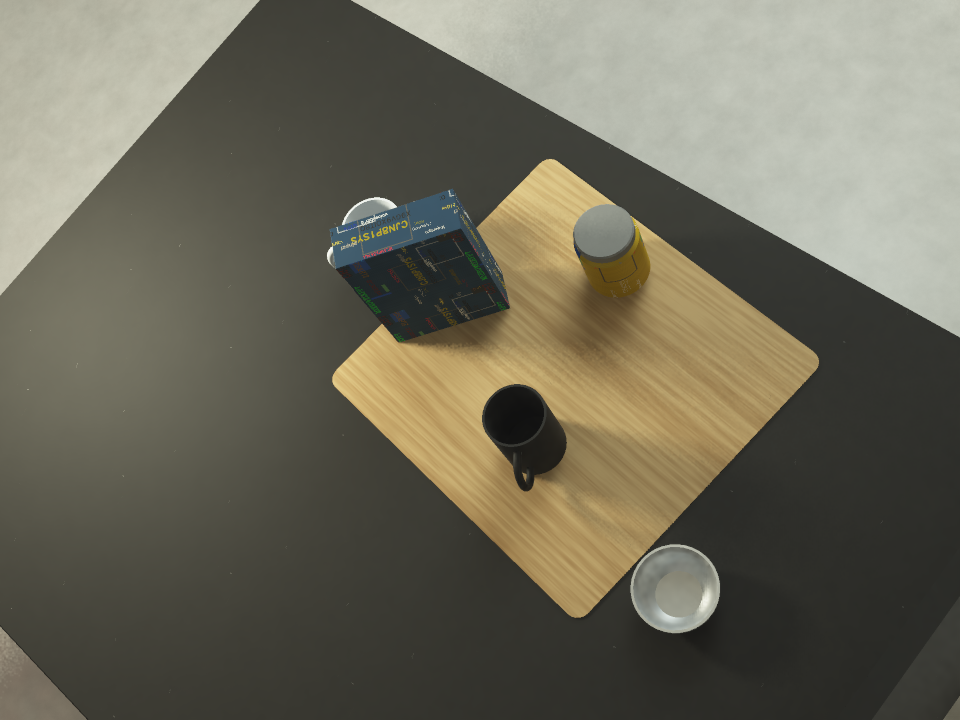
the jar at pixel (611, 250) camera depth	1.54 meters
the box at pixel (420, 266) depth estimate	1.53 meters
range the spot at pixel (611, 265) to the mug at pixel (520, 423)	0.23 meters
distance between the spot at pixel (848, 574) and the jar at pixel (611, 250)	0.47 meters
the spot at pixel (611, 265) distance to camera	1.55 meters
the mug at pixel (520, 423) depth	1.60 meters
